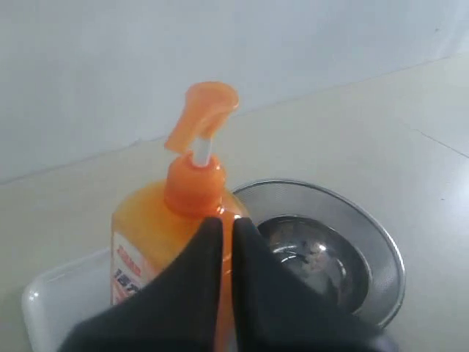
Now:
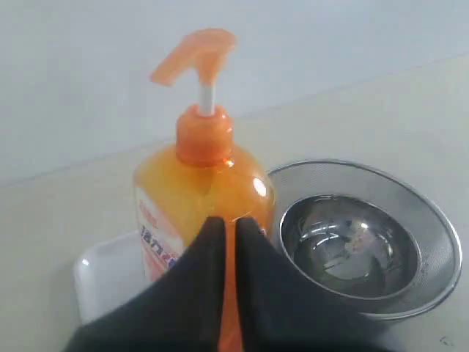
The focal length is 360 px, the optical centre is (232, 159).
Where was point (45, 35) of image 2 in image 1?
out of view
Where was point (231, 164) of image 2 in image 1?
[221, 212]
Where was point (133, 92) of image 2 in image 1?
[87, 104]
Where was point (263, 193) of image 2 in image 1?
hidden
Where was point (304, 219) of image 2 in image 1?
[266, 241]
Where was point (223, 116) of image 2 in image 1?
[217, 168]
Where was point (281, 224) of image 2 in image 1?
hidden
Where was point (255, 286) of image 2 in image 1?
on the gripper
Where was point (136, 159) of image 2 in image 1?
[88, 172]
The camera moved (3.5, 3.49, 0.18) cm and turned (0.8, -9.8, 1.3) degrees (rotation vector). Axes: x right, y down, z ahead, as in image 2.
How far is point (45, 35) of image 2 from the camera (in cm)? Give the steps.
Match in image 1: out of view, so can't triangulate
Depth ≈ 48.1 cm
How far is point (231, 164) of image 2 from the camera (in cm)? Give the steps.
Match in image 1: (221, 212)
Lens distortion: small
With the camera's turn undone = (221, 212) rotated by (-0.8, 9.8, -1.3) degrees = (284, 217)
Parallax in x = 284 - 231 = 53 px
Pixels from centre = 284 - 232 = 52 px
Depth = (focal length × move right - pixels from centre × move ahead) / parallax = (360 × 3.5 - 52 × 0.18) / 53 = (1260 - 9.36) / 53 = 1250.64 / 53 = 23.6 cm
